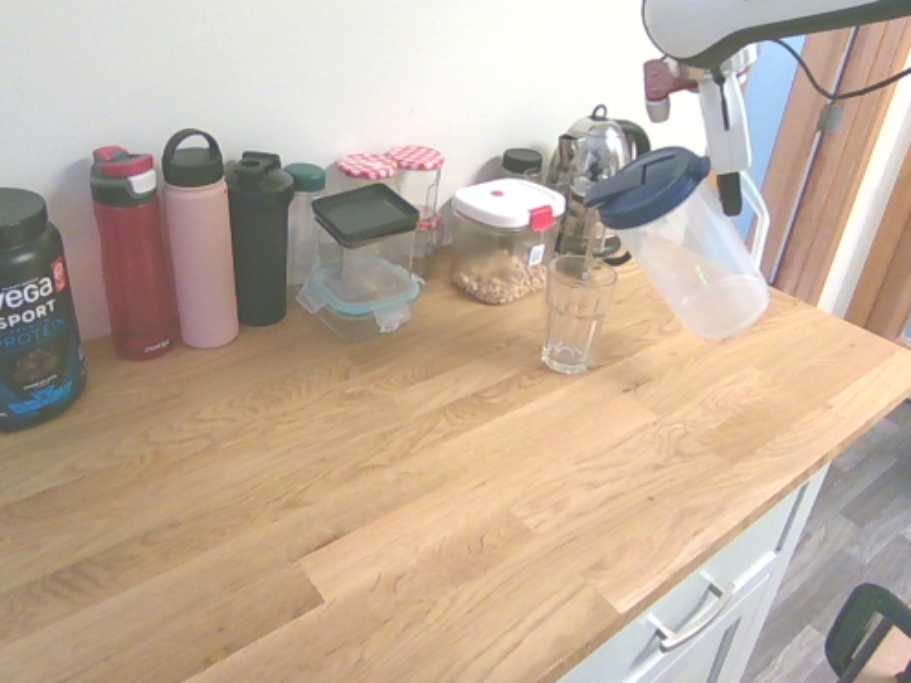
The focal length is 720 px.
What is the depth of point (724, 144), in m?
0.663
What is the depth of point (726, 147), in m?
0.664
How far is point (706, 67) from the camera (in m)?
0.573
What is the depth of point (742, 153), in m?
0.663
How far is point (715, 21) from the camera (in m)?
0.533
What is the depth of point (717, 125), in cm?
65.8
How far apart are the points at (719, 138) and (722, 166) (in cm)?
2.8
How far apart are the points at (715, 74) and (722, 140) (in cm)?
6.1
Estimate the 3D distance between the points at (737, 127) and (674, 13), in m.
0.154
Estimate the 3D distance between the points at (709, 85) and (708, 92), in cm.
1.6
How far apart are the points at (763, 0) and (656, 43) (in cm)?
9.8
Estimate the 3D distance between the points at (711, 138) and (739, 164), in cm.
3.6
